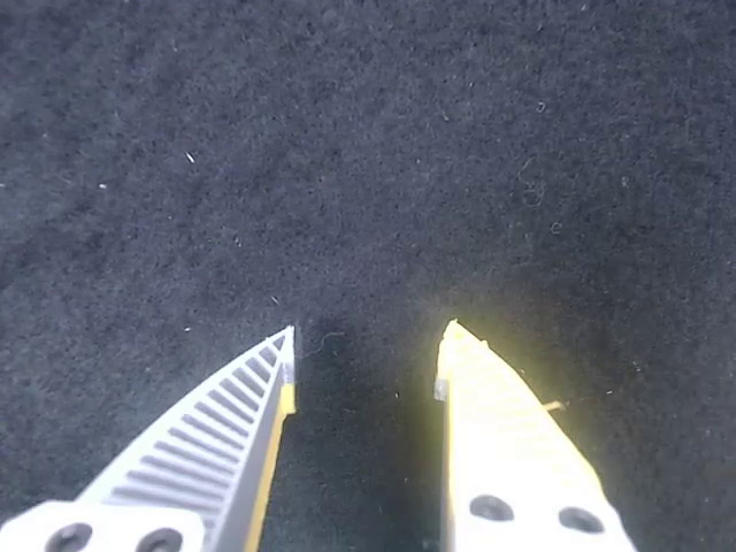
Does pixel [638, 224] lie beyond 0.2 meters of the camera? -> no
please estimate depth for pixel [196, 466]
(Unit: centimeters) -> 8.2 centimeters
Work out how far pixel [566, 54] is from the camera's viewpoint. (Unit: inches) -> 5.5 inches
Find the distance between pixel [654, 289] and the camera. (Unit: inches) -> 5.6 inches
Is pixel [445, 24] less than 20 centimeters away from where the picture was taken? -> yes
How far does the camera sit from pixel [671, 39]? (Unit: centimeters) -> 14.1 centimeters
